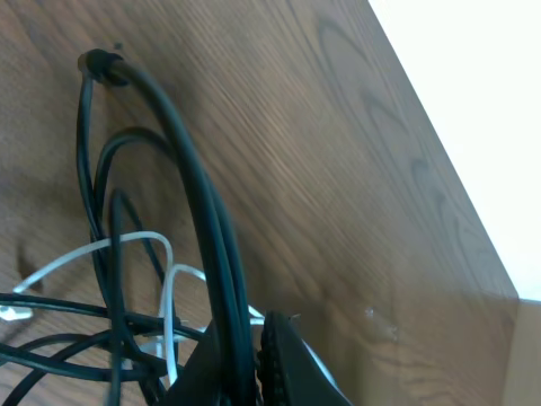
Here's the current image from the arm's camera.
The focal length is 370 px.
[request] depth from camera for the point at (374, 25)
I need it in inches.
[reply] Around 18.2 in.
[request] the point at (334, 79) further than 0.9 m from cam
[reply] no
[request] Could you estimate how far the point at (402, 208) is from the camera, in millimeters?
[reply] Somewhere near 502 mm.
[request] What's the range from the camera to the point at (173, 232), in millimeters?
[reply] Estimated at 264 mm.
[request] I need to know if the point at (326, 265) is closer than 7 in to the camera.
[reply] no
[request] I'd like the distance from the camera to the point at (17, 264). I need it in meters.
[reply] Maybe 0.197 m.
